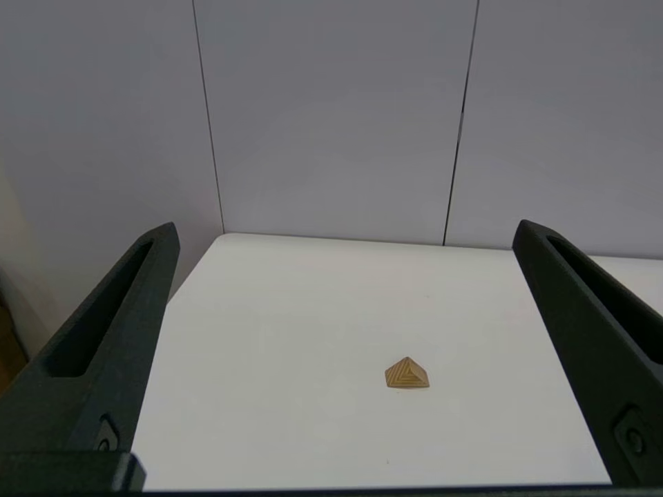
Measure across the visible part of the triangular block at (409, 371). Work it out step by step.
Real size ≈ 4.6 cm
Edges: (385, 373), (425, 371)
Apparent size = √((425 − 385)² + (373 − 371)²) = 40 px
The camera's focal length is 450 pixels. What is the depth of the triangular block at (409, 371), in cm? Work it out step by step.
Distance = focal length × real size / apparent size = 450 × 4.6 / 40 = 51.8 cm
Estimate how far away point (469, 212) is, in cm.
73.1
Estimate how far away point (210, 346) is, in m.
0.562
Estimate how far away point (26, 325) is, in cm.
111.8
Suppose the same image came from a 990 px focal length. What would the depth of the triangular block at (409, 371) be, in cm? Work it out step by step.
Distance = focal length × real size / apparent size = 990 × 4.6 / 40 = 113.8 cm
